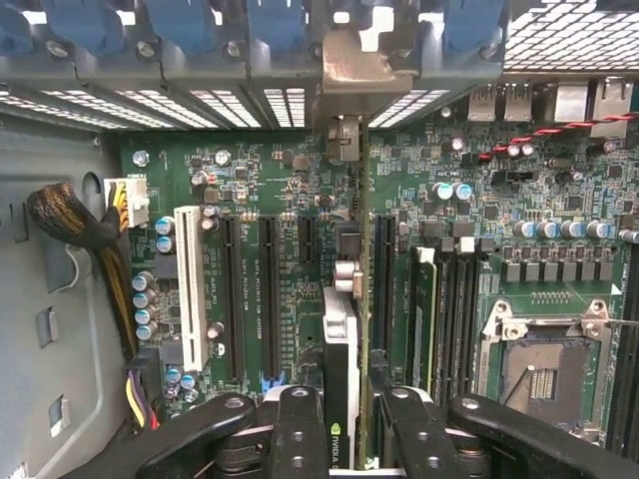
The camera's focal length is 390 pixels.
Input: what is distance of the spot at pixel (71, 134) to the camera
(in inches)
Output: I'd say 6.7 inches.
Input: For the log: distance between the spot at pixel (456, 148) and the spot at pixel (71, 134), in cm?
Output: I'd say 17.8 centimetres.
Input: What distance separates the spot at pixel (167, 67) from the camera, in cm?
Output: Depth: 9.3 centimetres.
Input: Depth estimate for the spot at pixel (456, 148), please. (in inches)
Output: Close to 7.6 inches.
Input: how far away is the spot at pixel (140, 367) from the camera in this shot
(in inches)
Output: That's 7.7 inches.
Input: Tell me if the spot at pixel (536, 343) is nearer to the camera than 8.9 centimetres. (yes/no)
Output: No
